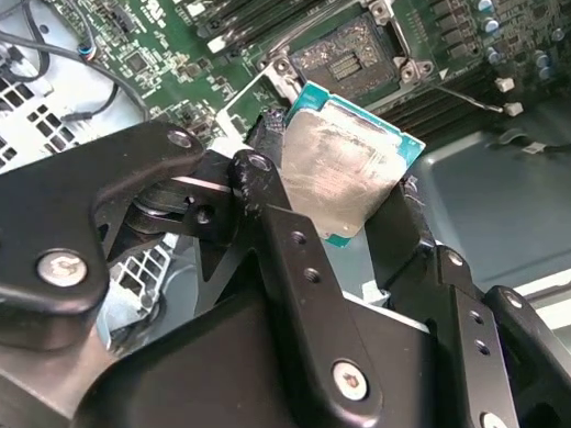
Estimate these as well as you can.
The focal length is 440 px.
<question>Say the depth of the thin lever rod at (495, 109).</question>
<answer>293 millimeters</answer>
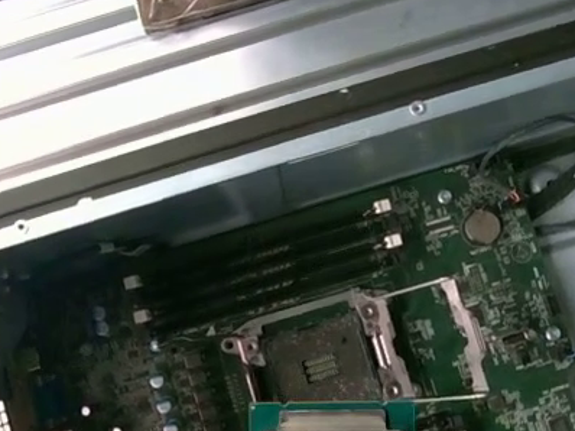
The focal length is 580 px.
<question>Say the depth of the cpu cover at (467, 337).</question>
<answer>320 millimeters</answer>
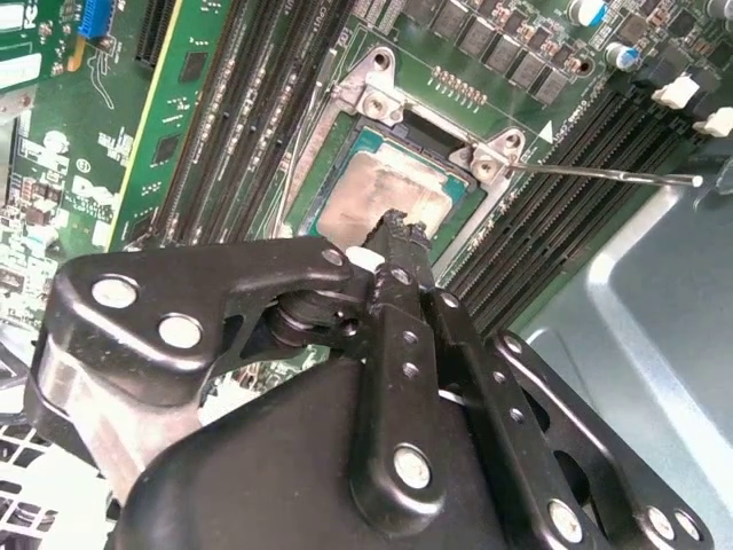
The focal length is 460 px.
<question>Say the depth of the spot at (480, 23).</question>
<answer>139 millimeters</answer>
